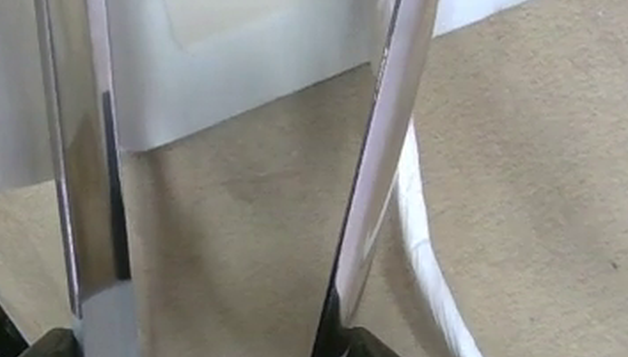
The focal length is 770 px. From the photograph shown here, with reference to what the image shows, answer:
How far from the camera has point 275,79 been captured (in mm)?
146

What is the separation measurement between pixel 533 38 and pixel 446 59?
0.047 feet

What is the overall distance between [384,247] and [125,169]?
55mm

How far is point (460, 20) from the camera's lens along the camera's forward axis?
137mm

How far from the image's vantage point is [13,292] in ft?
0.548

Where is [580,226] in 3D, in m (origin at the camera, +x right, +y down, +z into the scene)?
(0.046, 0.009, 0.139)

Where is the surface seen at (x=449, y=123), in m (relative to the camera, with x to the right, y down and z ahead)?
(0.023, -0.009, 0.141)

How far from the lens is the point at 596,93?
0.444ft

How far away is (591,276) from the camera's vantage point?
140 mm

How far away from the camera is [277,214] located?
5.92 inches

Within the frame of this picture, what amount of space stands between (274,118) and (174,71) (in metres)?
0.022

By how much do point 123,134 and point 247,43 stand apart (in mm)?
32

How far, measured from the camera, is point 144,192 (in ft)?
0.511

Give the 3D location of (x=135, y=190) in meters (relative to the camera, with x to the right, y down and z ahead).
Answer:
(-0.037, 0.003, 0.156)

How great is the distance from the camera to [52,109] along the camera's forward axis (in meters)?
0.143

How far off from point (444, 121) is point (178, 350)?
0.237 ft

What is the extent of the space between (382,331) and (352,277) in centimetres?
1.3

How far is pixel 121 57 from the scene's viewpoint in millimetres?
151
